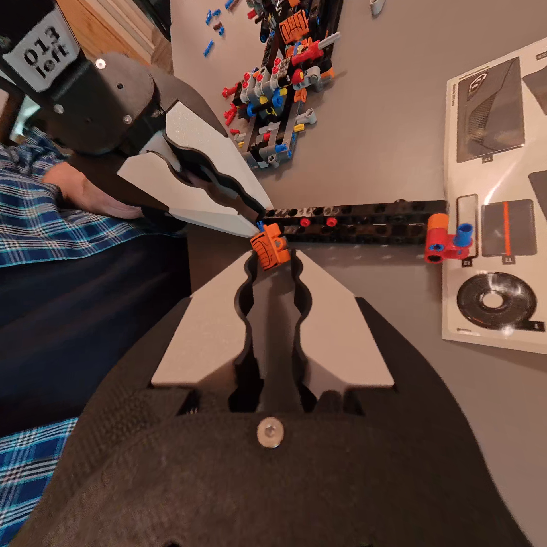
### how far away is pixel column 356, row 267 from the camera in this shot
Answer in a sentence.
The distance between the camera and pixel column 356, row 267 comes out to 138 millimetres.

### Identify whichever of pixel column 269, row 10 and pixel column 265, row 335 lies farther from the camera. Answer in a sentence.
Comparing how far pixel column 269, row 10 and pixel column 265, row 335 are from the camera, the farther is pixel column 269, row 10.

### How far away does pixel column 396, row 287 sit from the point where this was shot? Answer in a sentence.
Pixel column 396, row 287 sits 123 millimetres from the camera.

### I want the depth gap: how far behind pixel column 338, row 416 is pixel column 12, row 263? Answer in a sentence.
Pixel column 12, row 263 is farther from the camera than pixel column 338, row 416 by 108 millimetres.

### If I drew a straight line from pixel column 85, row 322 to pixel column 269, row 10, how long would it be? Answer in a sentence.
Measured point to point, pixel column 85, row 322 and pixel column 269, row 10 are 299 millimetres apart.

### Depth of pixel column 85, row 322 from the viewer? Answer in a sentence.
The camera sees pixel column 85, row 322 at a depth of 175 millimetres.

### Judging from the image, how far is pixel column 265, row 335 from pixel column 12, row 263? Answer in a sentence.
The Euclidean distance from pixel column 265, row 335 to pixel column 12, row 263 measures 184 millimetres.

